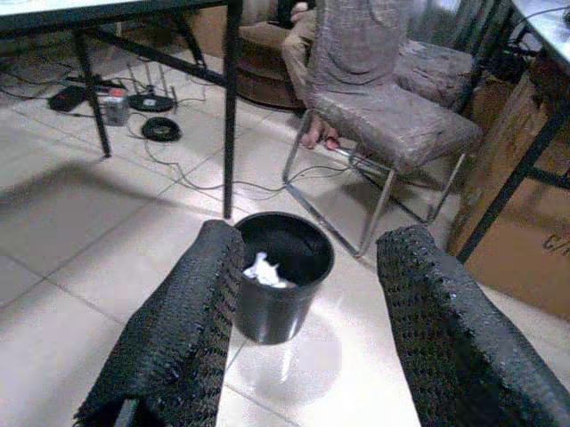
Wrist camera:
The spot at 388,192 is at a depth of 0.991m.
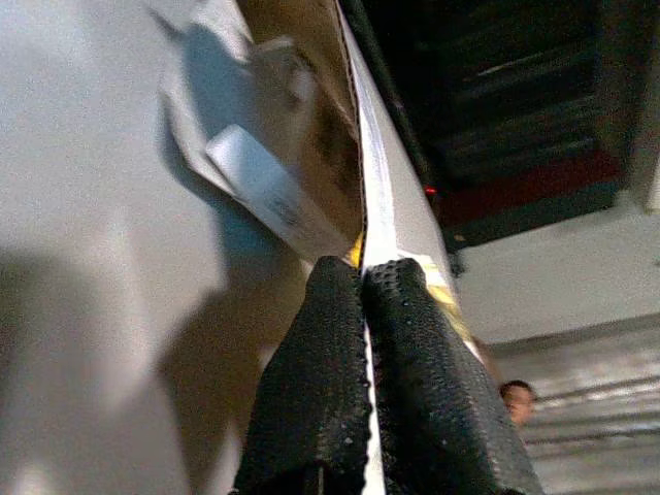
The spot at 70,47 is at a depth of 0.099m.
